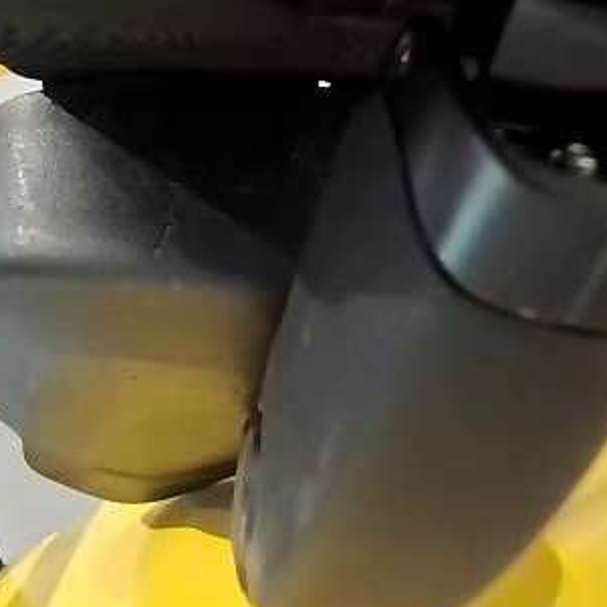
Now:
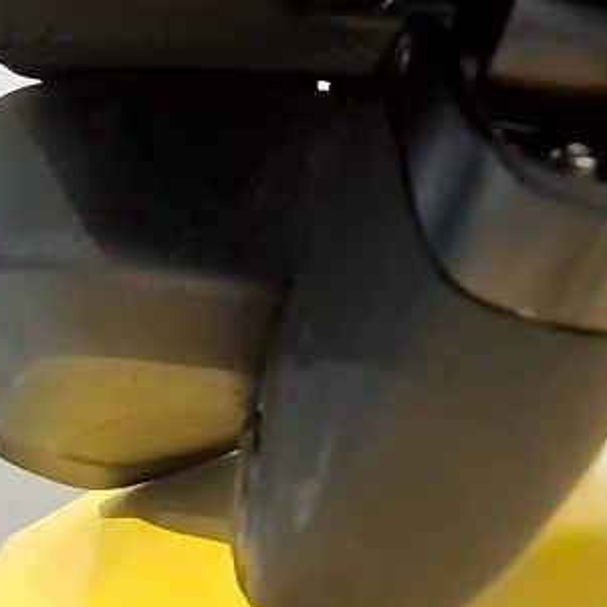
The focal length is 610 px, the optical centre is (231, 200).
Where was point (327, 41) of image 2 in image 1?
on the gripper
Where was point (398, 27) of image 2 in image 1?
on the gripper
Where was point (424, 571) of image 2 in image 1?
on the gripper
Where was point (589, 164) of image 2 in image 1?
on the gripper
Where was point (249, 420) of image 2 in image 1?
on the gripper
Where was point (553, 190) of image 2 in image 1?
on the gripper
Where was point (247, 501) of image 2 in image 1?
on the gripper
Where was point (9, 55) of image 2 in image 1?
on the gripper
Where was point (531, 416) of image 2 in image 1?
on the gripper
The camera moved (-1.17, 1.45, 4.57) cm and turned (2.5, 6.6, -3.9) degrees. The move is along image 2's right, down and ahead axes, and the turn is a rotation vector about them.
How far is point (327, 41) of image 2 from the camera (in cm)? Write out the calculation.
Same point in image 1: it moves with the camera, so can't triangulate
Estimated depth ≈ 6.5 cm
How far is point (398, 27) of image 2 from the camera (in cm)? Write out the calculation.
Same point in image 1: it moves with the camera, so can't triangulate
Estimated depth ≈ 6.2 cm
